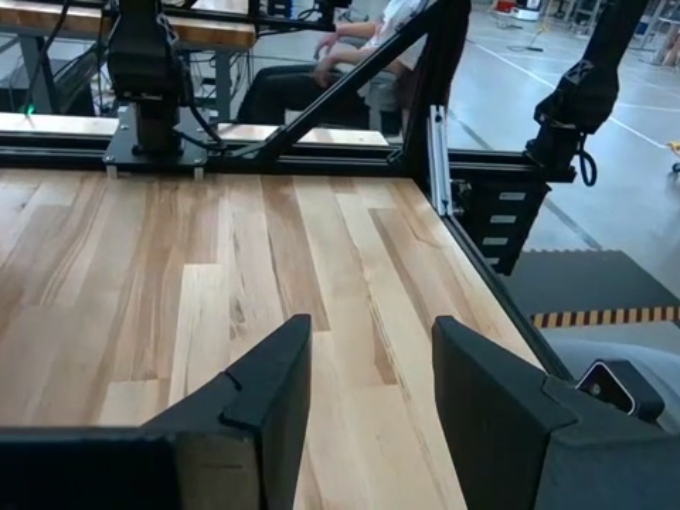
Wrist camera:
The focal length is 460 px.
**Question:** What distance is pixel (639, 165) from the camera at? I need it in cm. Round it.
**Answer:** around 353 centimeters

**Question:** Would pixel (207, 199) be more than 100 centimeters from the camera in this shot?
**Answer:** no

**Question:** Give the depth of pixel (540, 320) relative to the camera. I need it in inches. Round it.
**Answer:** around 74 inches

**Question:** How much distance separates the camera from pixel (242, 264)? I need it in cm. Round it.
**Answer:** around 48 centimeters

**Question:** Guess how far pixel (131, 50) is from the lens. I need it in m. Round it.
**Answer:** around 0.52 meters

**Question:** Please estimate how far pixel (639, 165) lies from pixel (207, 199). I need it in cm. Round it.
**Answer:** around 390 centimeters

